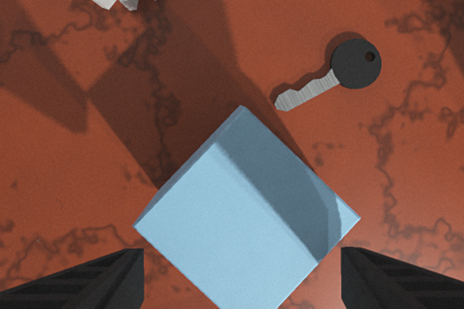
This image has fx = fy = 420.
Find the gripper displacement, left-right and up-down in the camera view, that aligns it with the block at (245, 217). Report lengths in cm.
right 0.1 centimeters / up 1.3 centimeters
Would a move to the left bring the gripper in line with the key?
nope
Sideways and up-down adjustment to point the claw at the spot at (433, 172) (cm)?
right 7.4 centimeters / up 1.7 centimeters
